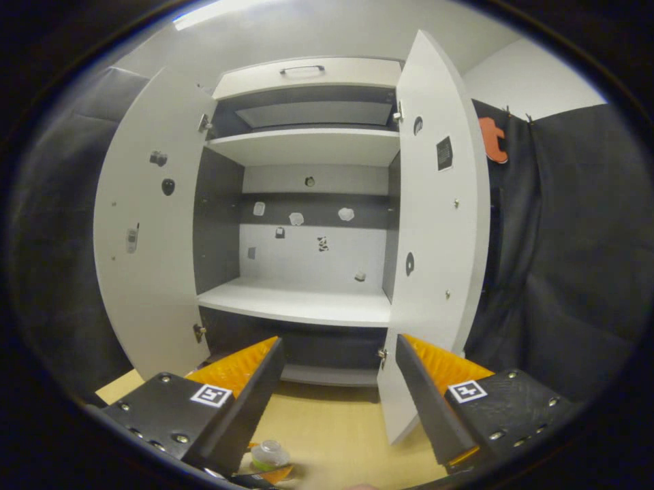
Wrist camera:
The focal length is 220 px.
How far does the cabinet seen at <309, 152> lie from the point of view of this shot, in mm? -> Looks like 534 millimetres.
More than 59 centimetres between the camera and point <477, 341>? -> Yes.
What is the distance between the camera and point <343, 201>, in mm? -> The camera is 658 millimetres from point <343, 201>.
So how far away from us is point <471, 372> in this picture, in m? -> I'd say 0.08 metres.
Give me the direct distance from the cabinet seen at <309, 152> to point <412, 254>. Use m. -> Somewhere around 0.40 metres.
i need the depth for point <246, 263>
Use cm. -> That's 73 centimetres.
